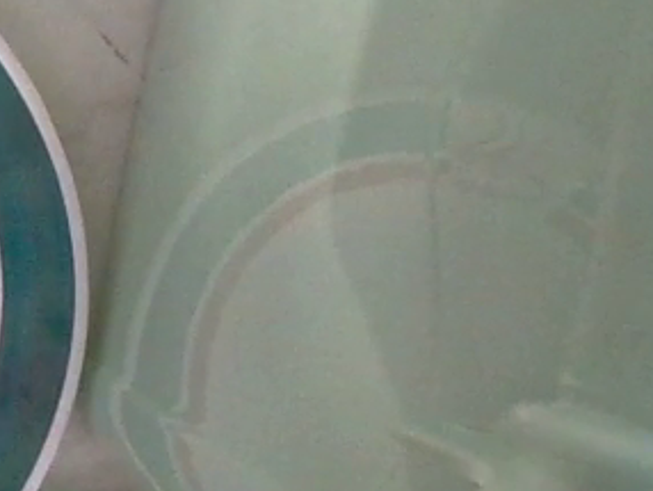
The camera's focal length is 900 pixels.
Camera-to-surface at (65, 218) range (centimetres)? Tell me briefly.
20.9 cm or so.
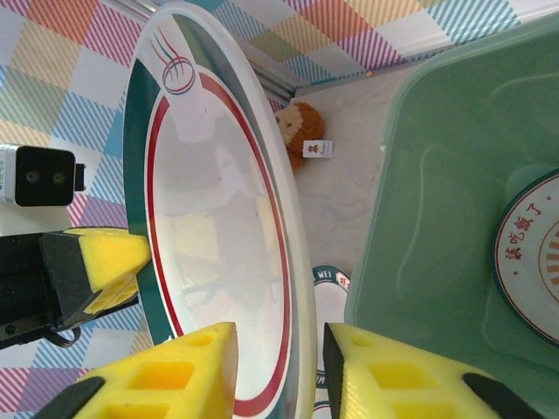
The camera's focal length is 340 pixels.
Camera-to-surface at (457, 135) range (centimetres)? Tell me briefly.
29.6 cm or so.
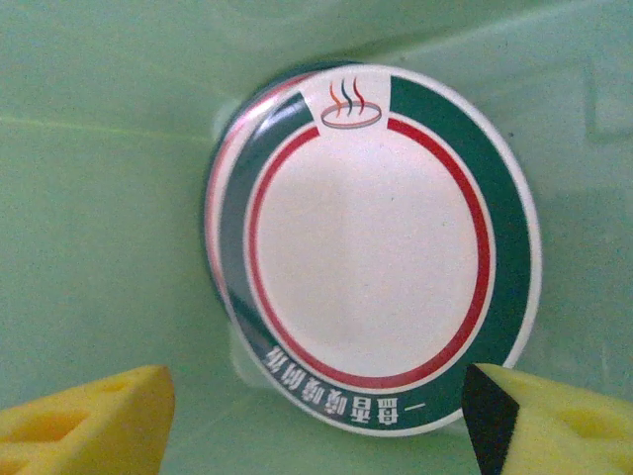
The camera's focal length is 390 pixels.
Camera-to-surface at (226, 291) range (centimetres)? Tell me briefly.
24.6 cm or so.
